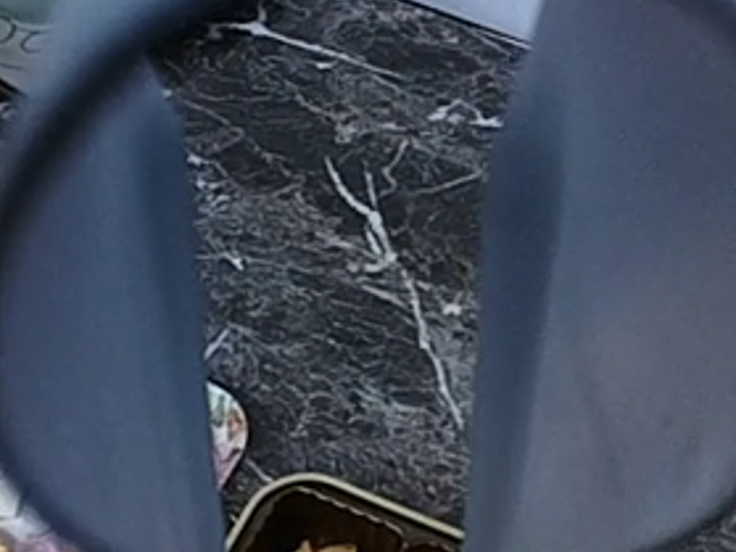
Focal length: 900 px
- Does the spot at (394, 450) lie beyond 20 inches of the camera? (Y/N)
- N
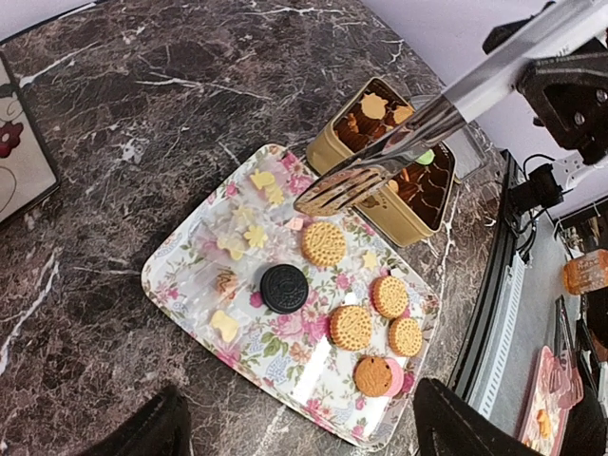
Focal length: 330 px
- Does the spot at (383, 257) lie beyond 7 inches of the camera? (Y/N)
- Y
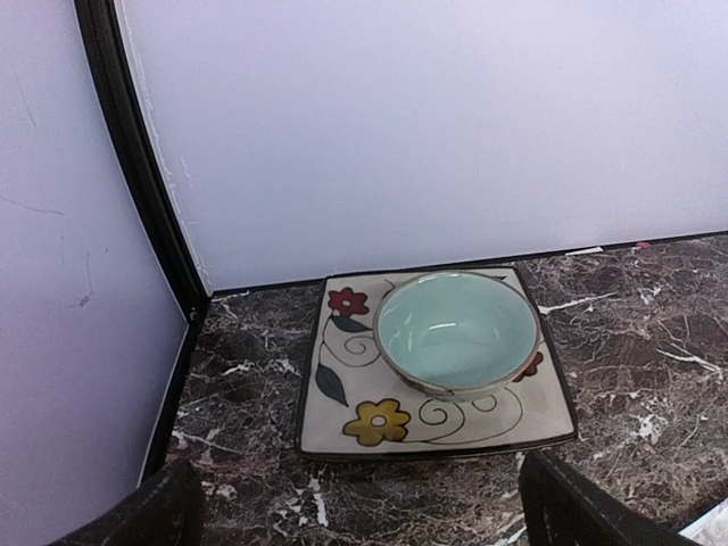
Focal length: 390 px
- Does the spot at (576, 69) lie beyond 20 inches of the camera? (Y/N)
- N
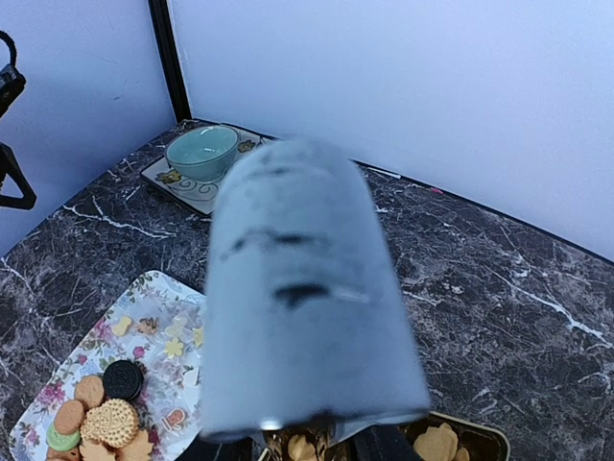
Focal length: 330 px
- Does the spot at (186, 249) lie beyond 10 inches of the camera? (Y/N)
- Y
